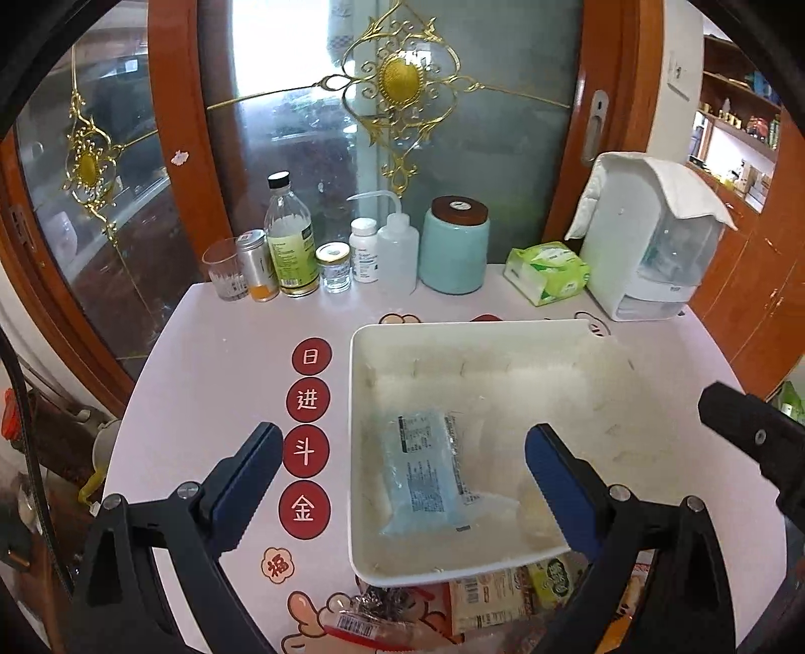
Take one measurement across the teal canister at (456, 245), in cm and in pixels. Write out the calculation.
Actual size ≈ 10.1 cm
Opposite edges: (422, 241), (487, 249)
Apparent size = √((487 - 422)² + (249 - 241)²) = 65 px
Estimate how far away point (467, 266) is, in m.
0.46
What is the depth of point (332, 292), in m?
0.50
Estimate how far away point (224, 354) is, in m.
0.41
